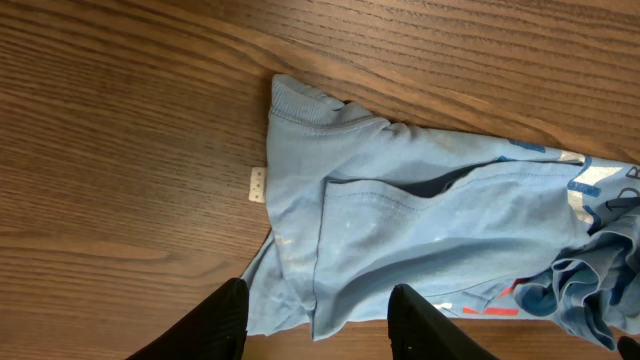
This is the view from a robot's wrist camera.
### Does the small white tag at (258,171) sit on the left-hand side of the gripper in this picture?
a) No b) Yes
b) Yes

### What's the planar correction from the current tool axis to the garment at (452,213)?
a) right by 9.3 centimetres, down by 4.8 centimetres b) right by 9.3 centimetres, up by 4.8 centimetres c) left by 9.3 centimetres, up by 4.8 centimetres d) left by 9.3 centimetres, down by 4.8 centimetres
a) right by 9.3 centimetres, down by 4.8 centimetres

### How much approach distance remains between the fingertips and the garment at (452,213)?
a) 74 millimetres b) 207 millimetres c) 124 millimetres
c) 124 millimetres

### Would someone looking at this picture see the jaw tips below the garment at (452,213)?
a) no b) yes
b) yes

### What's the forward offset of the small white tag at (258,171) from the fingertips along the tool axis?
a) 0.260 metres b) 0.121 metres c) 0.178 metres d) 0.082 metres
b) 0.121 metres

